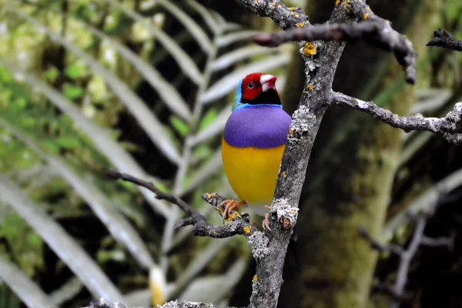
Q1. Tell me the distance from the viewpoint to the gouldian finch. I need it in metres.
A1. about 0.474m

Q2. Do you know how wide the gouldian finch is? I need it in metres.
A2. about 0.041m

